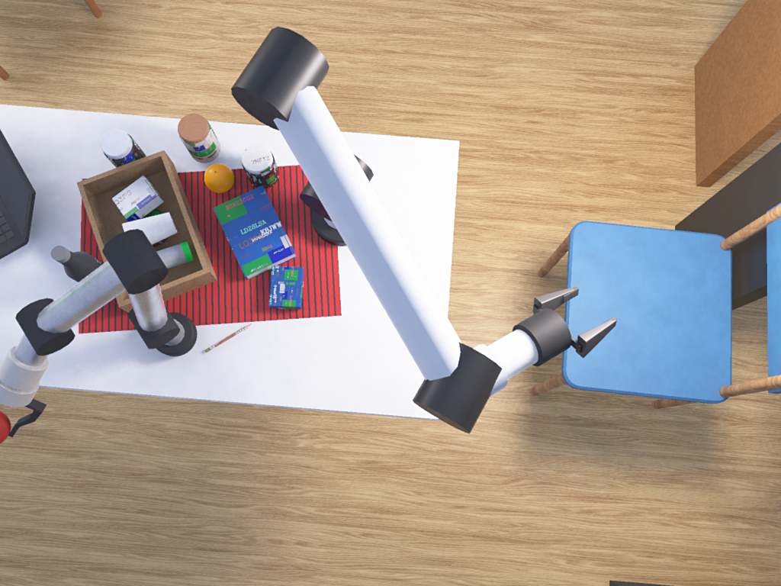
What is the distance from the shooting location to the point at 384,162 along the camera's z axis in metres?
1.666

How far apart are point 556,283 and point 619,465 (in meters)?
0.591

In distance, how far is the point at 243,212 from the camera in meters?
1.604

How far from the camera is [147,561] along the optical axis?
212.3cm

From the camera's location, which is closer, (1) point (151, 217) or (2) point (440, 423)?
(1) point (151, 217)

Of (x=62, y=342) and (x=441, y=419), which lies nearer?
(x=441, y=419)

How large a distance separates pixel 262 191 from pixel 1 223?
58.9 cm

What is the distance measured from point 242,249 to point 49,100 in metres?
1.319

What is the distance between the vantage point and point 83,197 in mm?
1562

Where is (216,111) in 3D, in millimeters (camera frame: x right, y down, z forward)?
(-590, -613, 2440)

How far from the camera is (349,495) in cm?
216.9

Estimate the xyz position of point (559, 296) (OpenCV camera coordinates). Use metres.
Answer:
(0.298, 0.006, 1.273)

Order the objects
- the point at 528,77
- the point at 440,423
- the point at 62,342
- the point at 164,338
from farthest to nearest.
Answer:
1. the point at 528,77
2. the point at 440,423
3. the point at 164,338
4. the point at 62,342

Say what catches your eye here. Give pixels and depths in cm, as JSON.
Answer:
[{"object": "jar", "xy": [120, 148], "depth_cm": 154.7}, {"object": "pencil", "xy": [227, 338], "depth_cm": 156.6}]

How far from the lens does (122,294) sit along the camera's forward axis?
1.533 meters

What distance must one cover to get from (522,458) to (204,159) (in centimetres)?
128.3

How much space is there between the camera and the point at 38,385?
133.8 cm

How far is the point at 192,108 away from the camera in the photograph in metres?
2.441
